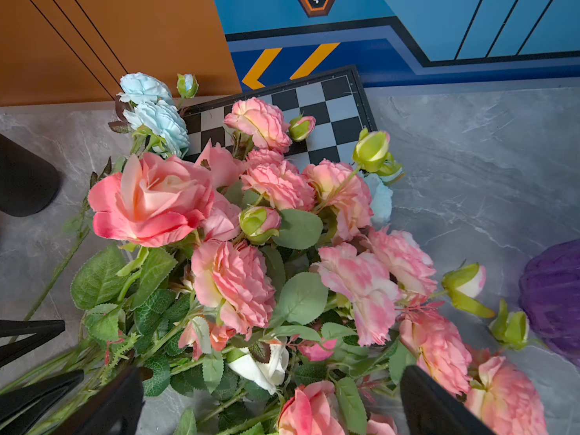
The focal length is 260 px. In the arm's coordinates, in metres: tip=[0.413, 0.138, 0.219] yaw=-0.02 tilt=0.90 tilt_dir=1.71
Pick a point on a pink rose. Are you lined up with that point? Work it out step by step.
Pink rose: at (152, 201)
Where the gripper would land, going straight down: (307, 366)
Error right in the picture ≈ -0.070 m
Error up in the picture ≈ 0.080 m
Picture right, in the arm's axes = (cos(yaw), sin(yaw)) = (cos(-0.02), sin(-0.02)) = (1.000, -0.020)
Picture up, in the arm's axes = (-sin(yaw), cos(yaw)) = (0.020, 1.000)
Move = error right × picture right + error up × picture up = -0.070 × (1.000, -0.020) + 0.080 × (0.020, 1.000) = (-0.068, 0.081) m
Target = tip + move = (0.413, 0.138) + (-0.068, 0.081) = (0.345, 0.219) m
Length of the move = √((-0.068)² + 0.081²) = 0.106 m
Lined up (within 0.02 m)? 0.106 ≥ 0.02, so no
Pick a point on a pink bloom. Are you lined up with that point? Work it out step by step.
Pink bloom: at (353, 275)
Where the gripper would land, going straight down: (307, 366)
Error right in the picture ≈ 0.041 m
Error up in the picture ≈ 0.057 m
Picture right, in the arm's axes = (cos(yaw), sin(yaw)) = (cos(-0.02), sin(-0.02)) = (1.000, -0.020)
Picture up, in the arm's axes = (-sin(yaw), cos(yaw)) = (0.020, 1.000)
Move = error right × picture right + error up × picture up = 0.041 × (1.000, -0.020) + 0.057 × (0.020, 1.000) = (0.042, 0.056) m
Target = tip + move = (0.413, 0.138) + (0.042, 0.056) = (0.455, 0.194) m
Length of the move = √(0.042² + 0.056²) = 0.070 m
Lined up (within 0.02 m)? 0.070 ≥ 0.02, so no
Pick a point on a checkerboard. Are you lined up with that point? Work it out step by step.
Checkerboard: at (327, 95)
Where the gripper would land, going straight down: (307, 366)
Error right in the picture ≈ 0.042 m
Error up in the picture ≈ 0.311 m
Picture right, in the arm's axes = (cos(yaw), sin(yaw)) = (cos(-0.02), sin(-0.02)) = (1.000, -0.020)
Picture up, in the arm's axes = (-sin(yaw), cos(yaw)) = (0.020, 1.000)
Move = error right × picture right + error up × picture up = 0.042 × (1.000, -0.020) + 0.311 × (0.020, 1.000) = (0.048, 0.310) m
Target = tip + move = (0.413, 0.138) + (0.048, 0.310) = (0.461, 0.448) m
Length of the move = √(0.048² + 0.310²) = 0.314 m
Lined up (within 0.02 m)? 0.314 ≥ 0.02, so no
